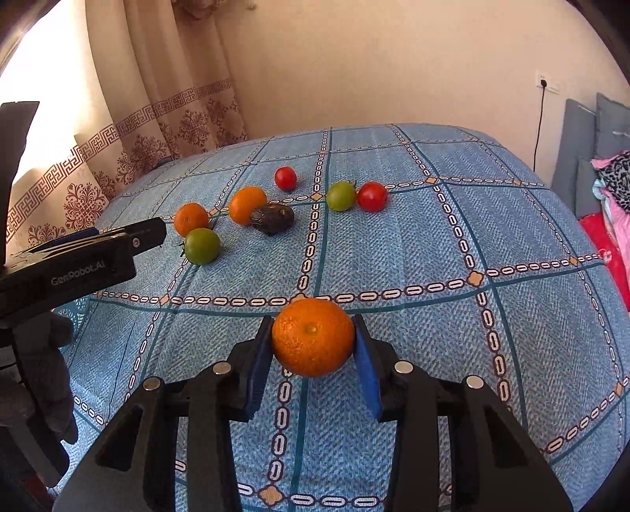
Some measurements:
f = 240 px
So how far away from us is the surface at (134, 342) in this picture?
That's 6.3 in.
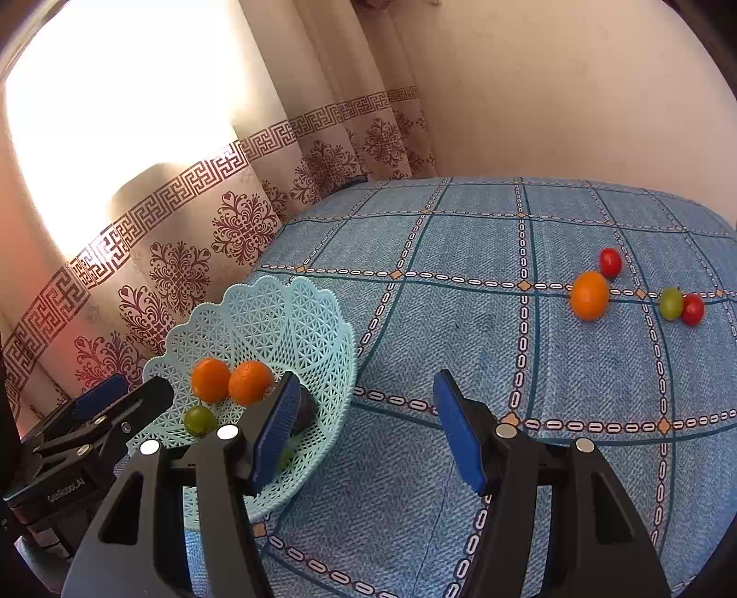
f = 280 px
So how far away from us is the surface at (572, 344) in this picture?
That's 6.7 in.
